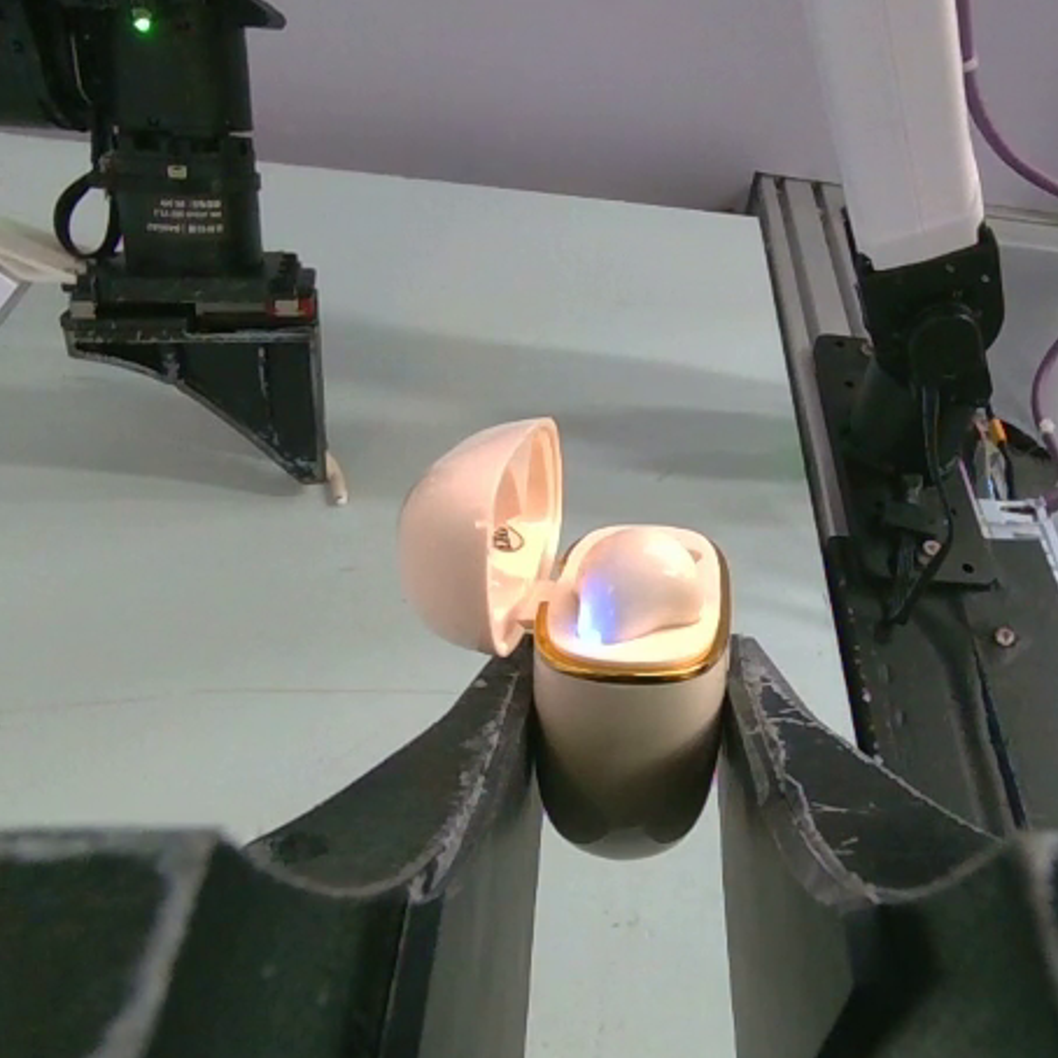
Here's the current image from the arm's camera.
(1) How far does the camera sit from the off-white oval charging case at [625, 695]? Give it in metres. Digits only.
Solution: 0.108
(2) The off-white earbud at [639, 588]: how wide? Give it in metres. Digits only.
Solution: 0.014
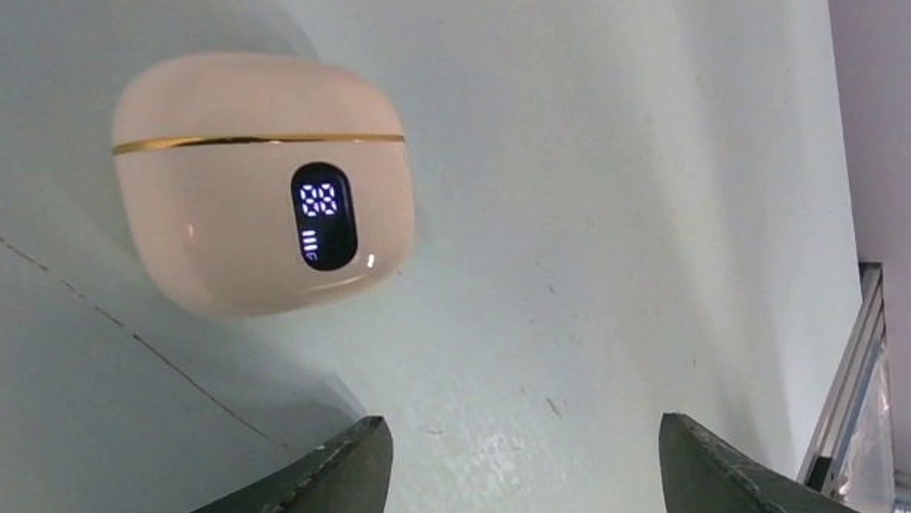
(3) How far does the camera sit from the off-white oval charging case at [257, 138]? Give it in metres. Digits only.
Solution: 0.101
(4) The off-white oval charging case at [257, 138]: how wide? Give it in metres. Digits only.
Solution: 0.049
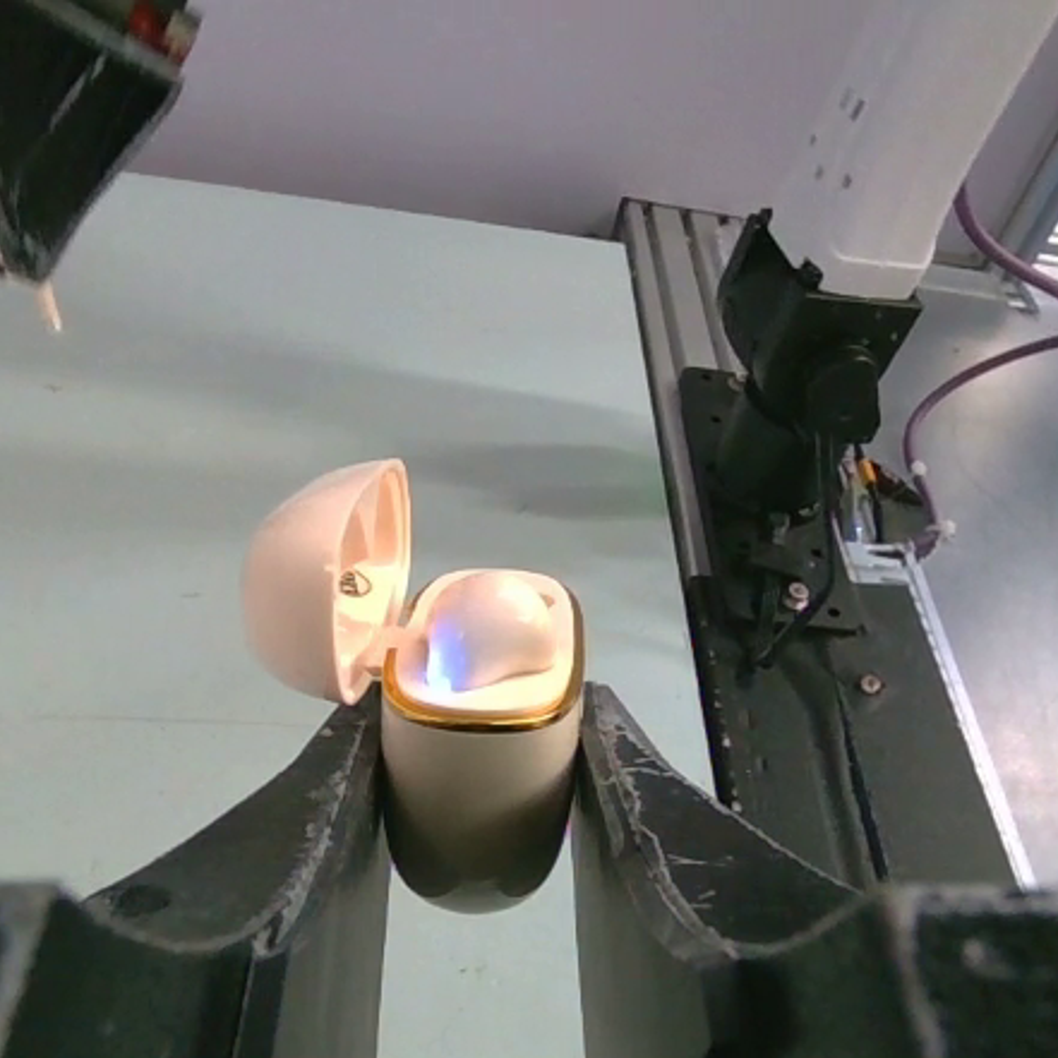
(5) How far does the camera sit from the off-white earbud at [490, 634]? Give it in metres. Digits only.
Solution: 0.114
